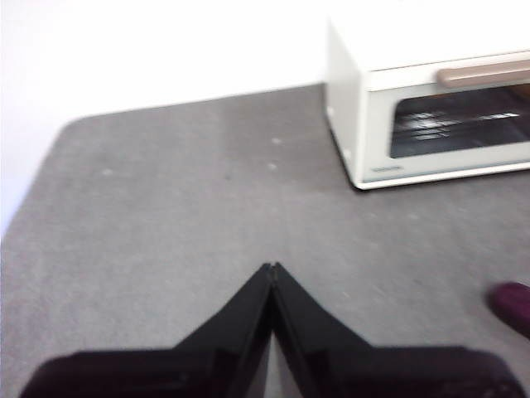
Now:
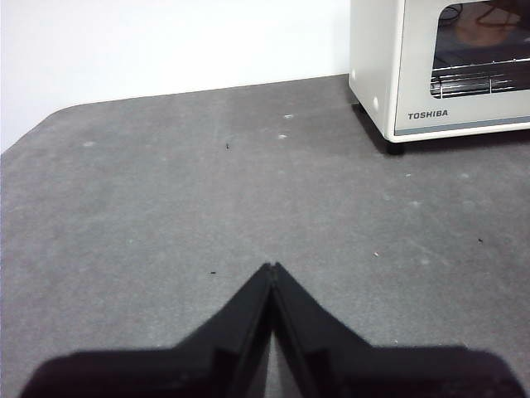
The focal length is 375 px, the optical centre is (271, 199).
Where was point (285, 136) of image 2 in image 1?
[274, 166]
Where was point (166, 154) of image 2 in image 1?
[176, 186]
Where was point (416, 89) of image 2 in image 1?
[378, 154]
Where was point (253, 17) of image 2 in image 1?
[241, 37]
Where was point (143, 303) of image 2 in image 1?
[185, 336]
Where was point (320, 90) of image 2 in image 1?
[303, 107]
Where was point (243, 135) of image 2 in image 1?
[239, 164]
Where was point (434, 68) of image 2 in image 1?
[391, 140]
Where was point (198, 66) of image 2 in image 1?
[191, 80]
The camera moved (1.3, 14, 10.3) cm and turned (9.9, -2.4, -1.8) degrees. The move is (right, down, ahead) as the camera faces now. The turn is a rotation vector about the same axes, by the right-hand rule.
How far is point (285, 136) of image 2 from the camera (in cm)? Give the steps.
Match in image 1: (274, 166)
Lens distortion: small
With the camera's turn undone = (274, 166) rotated by (-9.9, 2.4, 1.8) degrees = (290, 231)
Parallax in y = 231 - 136 = 95 px
Pixels from centre = 231 - 199 = 32 px
Depth = (focal length * move down - pixels from centre * move ahead) / parallax = (375 * 14 - 32 * 10.3) / 95 = (5250 - 329.6) / 95 = 4920.4 / 95 = 51.8 cm
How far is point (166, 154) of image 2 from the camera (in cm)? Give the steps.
Match in image 1: (176, 186)
Lens distortion: small
With the camera's turn undone = (176, 186) rotated by (-9.9, 2.4, 1.8) degrees = (191, 248)
Parallax in y = 248 - 154 = 94 px
Pixels from centre = 248 - 199 = 49 px
Depth = (focal length * move down - pixels from centre * move ahead) / parallax = (375 * 14 - 49 * 10.3) / 94 = (5250 - 504.7) / 94 = 4745.3 / 94 = 50.5 cm
